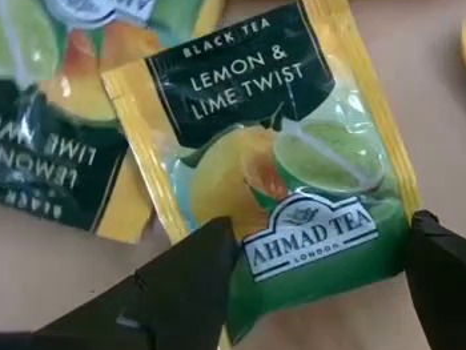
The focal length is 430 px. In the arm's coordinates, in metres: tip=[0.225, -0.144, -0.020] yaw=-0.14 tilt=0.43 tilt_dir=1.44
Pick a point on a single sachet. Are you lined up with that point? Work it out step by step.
Single sachet: pixel (266, 198)
Where the gripper would land: (325, 240)
Offset right in the image ≈ -0.015 m
Offset up in the image ≈ 0.010 m
Image right, in the arm's axes = (cos(yaw), sin(yaw)) = (cos(-0.14), sin(-0.14)) = (0.990, -0.140)
Image up, in the arm's axes = (-sin(yaw), cos(yaw)) = (0.140, 0.990)
Move = offset right * image right + offset up * image up = -0.015 * (0.990, -0.140) + 0.010 * (0.140, 0.990) = (-0.013, 0.012) m
Target = tip + move = (0.225, -0.144) + (-0.013, 0.012) = (0.212, -0.132) m
Distance to move = sqrt((-0.013)^2 + 0.012^2) = 0.018 m
Lined up (within 0.02 m)? 0.018 < 0.02, so yes
